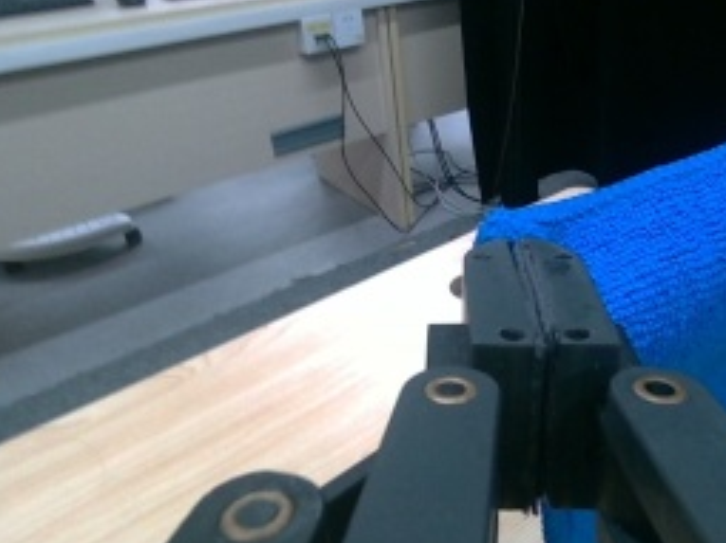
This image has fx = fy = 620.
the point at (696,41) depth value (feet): 4.1
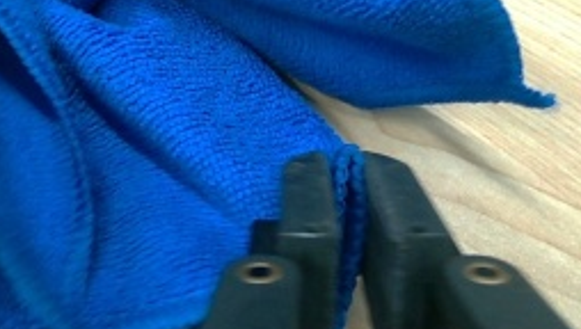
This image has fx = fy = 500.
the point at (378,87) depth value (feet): 0.4
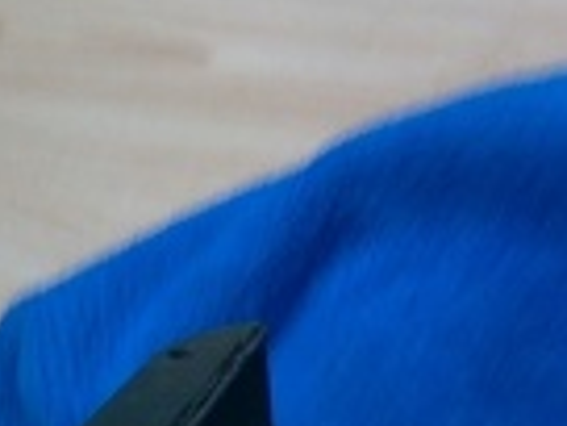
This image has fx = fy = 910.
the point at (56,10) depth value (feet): 1.0
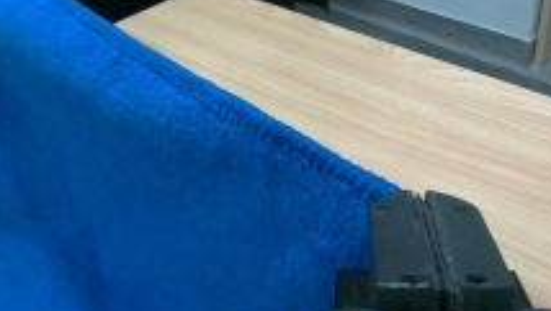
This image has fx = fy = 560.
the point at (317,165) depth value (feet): 0.4
